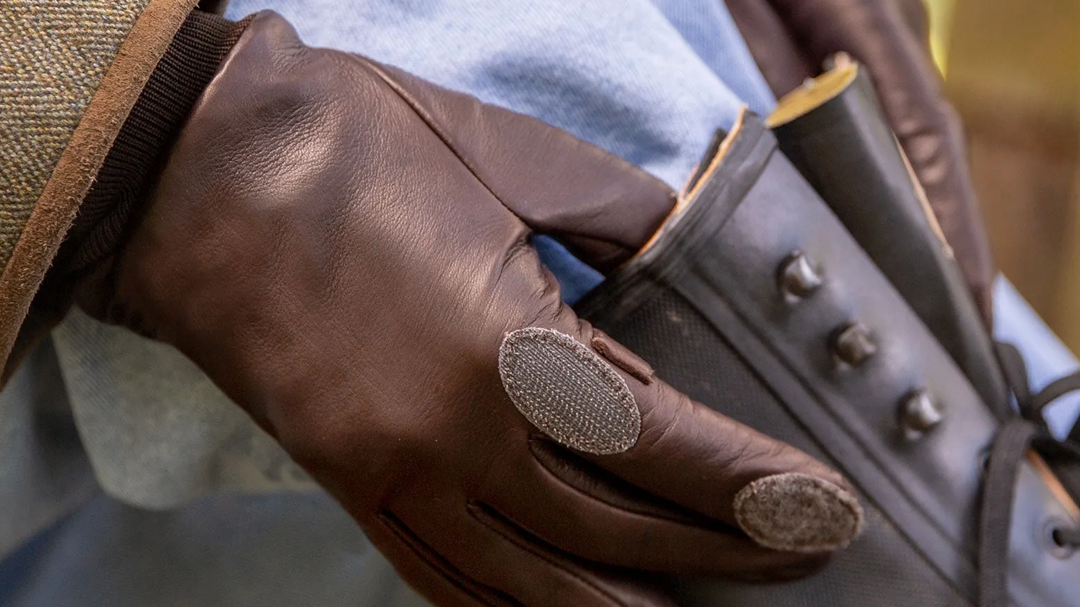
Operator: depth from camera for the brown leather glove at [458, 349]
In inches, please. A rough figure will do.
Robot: 15 in
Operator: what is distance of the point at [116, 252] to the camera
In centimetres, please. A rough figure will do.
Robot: 40 cm
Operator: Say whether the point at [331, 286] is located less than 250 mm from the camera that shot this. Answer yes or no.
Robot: no
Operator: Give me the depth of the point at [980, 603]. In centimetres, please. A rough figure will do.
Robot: 44 cm
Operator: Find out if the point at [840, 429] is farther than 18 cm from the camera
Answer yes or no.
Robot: yes
